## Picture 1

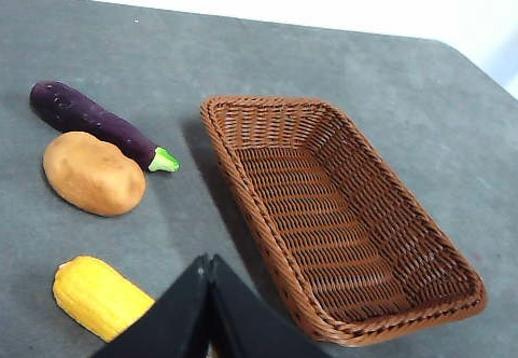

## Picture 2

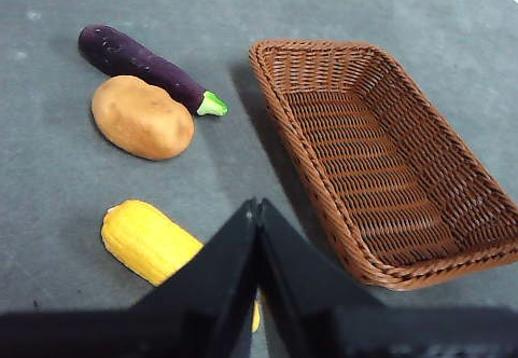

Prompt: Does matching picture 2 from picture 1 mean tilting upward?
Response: no

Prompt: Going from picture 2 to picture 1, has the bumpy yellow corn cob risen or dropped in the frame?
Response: dropped

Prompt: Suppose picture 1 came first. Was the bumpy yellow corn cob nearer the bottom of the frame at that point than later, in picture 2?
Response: yes

